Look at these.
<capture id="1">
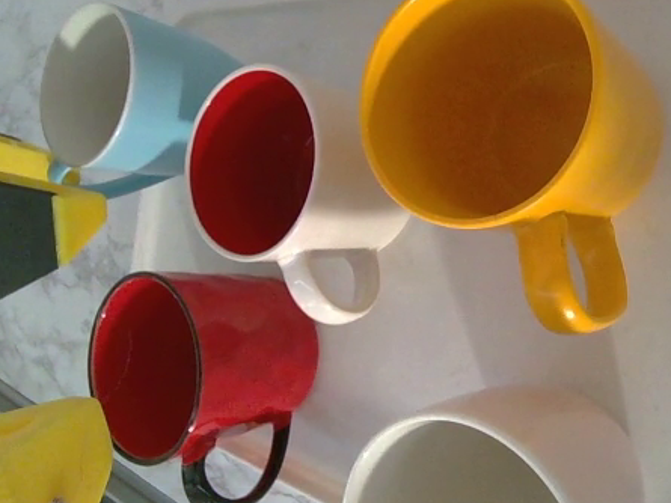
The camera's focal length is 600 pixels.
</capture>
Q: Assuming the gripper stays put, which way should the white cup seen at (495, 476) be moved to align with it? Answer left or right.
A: left
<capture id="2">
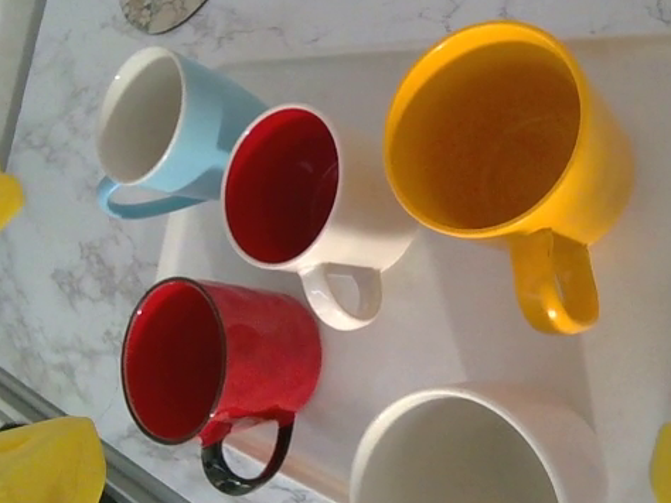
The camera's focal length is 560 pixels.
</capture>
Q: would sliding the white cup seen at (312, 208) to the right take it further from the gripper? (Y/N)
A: N
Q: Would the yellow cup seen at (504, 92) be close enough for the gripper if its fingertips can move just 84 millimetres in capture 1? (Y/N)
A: N
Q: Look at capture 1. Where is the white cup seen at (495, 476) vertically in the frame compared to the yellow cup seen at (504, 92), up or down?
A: down
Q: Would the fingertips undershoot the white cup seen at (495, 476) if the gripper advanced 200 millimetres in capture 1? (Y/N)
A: N
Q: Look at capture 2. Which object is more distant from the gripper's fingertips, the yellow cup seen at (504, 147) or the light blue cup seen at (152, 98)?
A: the light blue cup
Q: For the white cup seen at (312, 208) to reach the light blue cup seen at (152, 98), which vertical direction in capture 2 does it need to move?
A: up
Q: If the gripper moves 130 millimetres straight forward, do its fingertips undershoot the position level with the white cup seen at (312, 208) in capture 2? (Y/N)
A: Y
